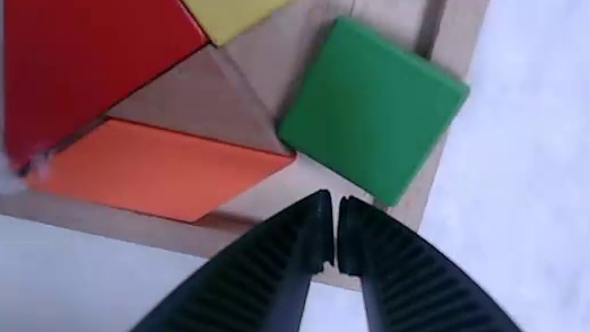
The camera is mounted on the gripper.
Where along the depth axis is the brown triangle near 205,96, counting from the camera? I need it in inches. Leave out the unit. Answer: 5.3
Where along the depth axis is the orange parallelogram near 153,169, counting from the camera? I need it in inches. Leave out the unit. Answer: 5.6
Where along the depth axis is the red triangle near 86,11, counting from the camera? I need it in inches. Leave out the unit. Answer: 5.0
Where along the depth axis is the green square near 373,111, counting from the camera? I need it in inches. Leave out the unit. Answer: 5.3
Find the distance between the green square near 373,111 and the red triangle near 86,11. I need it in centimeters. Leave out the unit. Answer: 7.5
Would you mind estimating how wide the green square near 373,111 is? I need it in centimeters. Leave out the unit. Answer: 4.0
